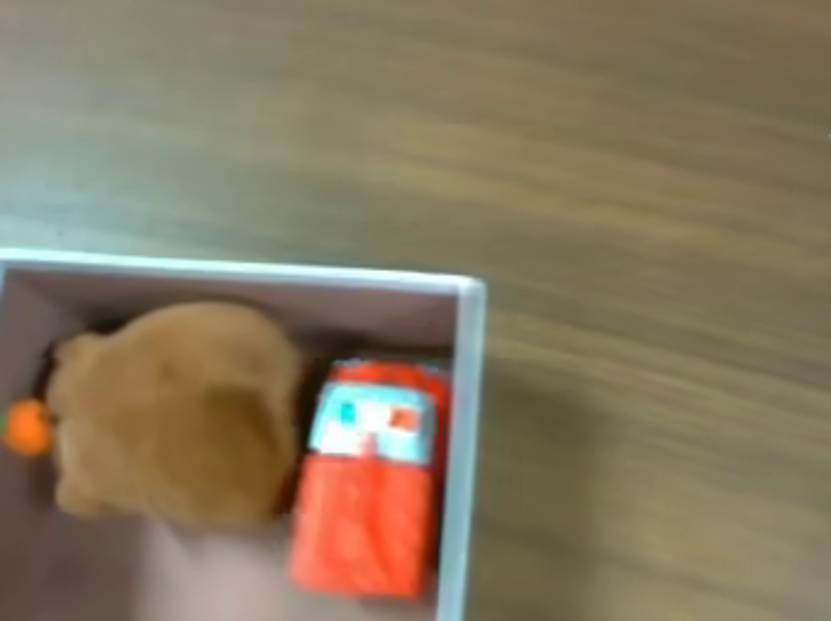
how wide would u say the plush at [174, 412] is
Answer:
about 99 mm
